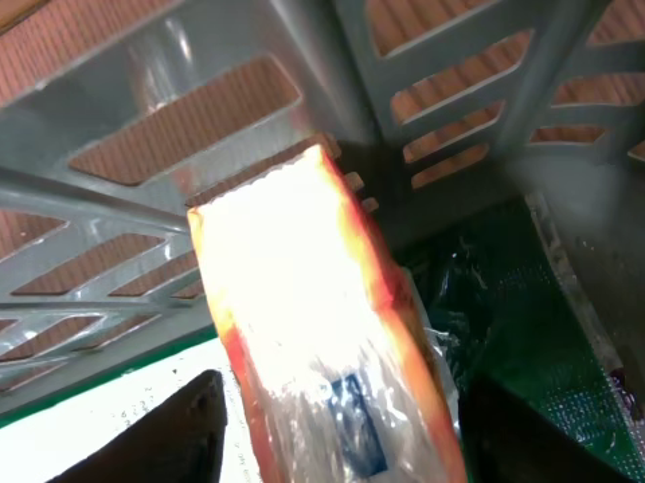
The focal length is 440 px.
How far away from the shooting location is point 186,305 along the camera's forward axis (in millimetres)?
130

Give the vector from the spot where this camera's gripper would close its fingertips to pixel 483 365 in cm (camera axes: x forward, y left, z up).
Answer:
(3.1, -4.4, -0.3)

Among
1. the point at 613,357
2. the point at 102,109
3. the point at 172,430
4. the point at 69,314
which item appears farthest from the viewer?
the point at 613,357

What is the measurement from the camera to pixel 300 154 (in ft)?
0.205

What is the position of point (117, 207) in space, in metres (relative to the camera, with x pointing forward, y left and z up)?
(0.062, 0.029, 0.005)

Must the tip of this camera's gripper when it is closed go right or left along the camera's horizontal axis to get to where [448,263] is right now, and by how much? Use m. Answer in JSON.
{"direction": "right", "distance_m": 0.035}

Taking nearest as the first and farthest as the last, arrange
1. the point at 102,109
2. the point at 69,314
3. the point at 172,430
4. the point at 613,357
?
the point at 102,109, the point at 172,430, the point at 69,314, the point at 613,357

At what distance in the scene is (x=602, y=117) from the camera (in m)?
0.095

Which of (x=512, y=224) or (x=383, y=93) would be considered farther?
(x=512, y=224)

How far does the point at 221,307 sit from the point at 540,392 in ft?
0.341

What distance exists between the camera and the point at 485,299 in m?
0.128

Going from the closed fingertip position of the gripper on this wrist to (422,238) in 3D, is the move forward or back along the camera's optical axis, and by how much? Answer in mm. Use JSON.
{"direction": "forward", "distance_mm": 38}

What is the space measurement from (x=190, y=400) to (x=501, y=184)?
10.0cm

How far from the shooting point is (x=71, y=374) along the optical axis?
0.145 m

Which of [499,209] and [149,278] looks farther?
[499,209]

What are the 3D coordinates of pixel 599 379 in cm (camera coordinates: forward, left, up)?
(12.0, -7.9, -3.9)

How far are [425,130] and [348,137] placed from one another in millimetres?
20

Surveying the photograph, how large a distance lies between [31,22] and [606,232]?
255 mm

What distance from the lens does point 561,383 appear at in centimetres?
12.1

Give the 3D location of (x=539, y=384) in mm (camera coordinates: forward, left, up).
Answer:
(122, -62, -41)

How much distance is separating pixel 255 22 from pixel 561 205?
0.371ft

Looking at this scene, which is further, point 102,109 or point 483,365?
point 483,365

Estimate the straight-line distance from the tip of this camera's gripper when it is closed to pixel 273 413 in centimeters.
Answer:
4.0

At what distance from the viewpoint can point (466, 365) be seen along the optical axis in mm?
127

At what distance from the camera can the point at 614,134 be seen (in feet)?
0.333

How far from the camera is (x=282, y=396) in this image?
0.187ft

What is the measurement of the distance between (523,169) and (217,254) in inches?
3.79
